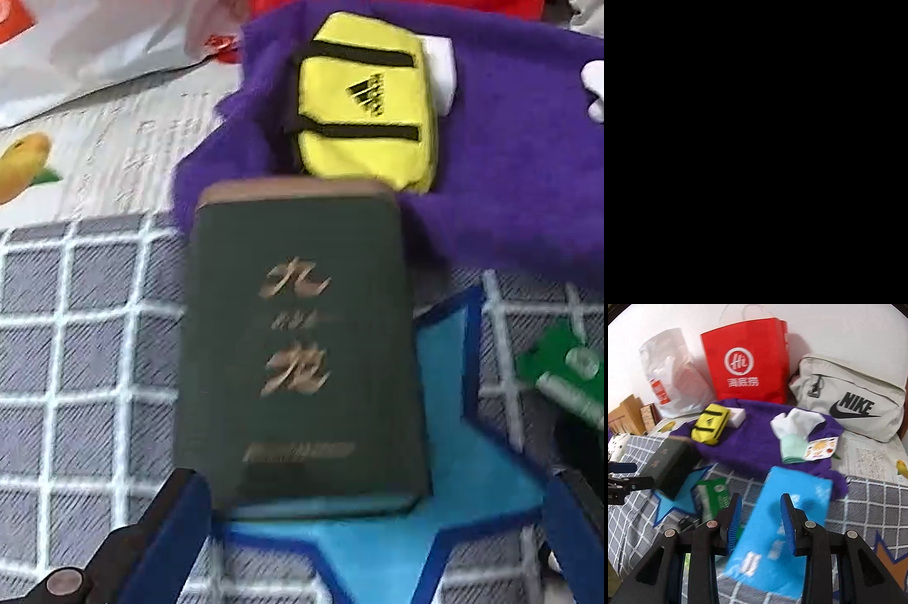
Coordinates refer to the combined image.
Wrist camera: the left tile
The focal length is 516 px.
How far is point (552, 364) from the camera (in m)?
0.220
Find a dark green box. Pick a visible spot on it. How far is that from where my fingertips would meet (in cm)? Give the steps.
Where the fingertips would meet: pixel (376, 475), depth ≈ 13.1 cm
Dark green box: pixel (298, 345), depth ≈ 15.8 cm
Forward = object depth - fingertip depth = 15.8 - 13.1 = 2.7 cm
Right of the fingertips ≈ -2.4 cm
Down from the fingertips ≈ -3.3 cm
Straight-line distance = √(forward² + right² + down²) = √(2.7² + (-2.4)² + (-3.3)²) = 4.9 cm
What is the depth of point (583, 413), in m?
0.200
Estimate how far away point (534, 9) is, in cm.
32.7
